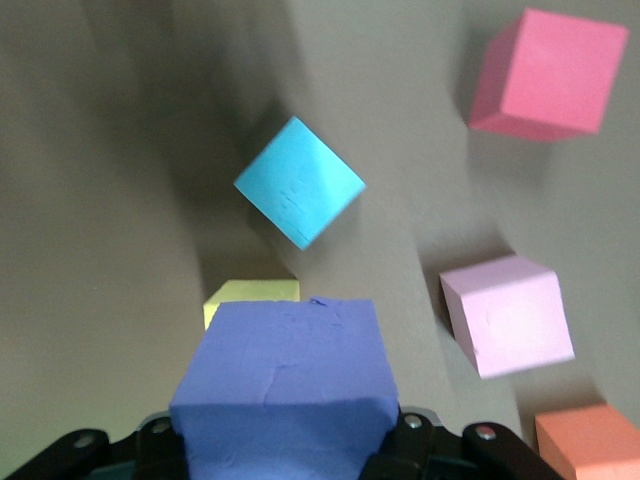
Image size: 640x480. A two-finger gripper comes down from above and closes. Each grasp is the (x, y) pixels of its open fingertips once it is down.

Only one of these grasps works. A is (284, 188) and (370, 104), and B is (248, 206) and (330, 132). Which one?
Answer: B

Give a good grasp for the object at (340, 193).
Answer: [[260, 142], [345, 225]]

